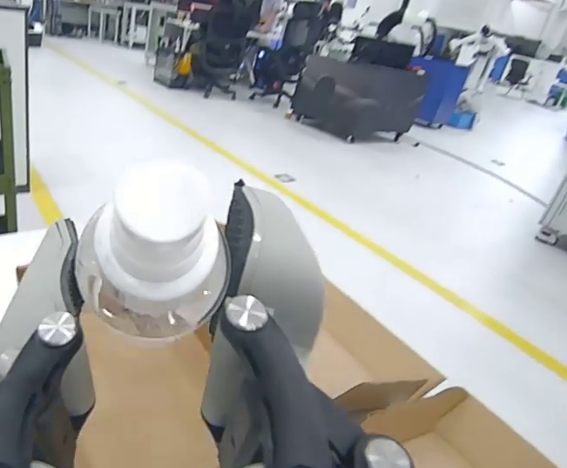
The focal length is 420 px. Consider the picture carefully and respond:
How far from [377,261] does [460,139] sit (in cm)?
292.3

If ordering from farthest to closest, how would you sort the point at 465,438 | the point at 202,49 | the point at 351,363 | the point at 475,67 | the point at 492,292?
the point at 475,67, the point at 202,49, the point at 492,292, the point at 351,363, the point at 465,438

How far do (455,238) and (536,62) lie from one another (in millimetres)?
4738

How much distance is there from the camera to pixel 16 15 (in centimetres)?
144.7

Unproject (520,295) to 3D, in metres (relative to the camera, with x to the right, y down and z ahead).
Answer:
(1.021, 0.272, 2.122)

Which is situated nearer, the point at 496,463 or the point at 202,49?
the point at 496,463

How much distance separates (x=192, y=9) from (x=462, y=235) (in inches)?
127.17

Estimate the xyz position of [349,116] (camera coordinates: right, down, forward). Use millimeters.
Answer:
(495, -926, 3482)

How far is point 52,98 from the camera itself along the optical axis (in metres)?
3.054

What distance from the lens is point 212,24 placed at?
12.925 feet

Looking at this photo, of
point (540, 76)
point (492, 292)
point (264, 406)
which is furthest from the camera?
point (540, 76)

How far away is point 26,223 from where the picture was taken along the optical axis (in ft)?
5.279

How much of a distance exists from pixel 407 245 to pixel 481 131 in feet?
10.754

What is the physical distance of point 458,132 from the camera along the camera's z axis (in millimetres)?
4727

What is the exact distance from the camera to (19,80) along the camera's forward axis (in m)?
1.582

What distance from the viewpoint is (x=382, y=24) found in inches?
137.47

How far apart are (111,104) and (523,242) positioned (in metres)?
3.009

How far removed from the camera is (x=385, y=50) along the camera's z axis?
3497 millimetres

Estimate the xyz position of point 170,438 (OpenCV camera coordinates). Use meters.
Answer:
(-0.113, 0.208, 0.409)

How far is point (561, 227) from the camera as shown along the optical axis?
102.28 inches

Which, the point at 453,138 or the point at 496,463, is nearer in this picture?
the point at 496,463

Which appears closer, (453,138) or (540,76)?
(453,138)

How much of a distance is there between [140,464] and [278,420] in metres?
0.384
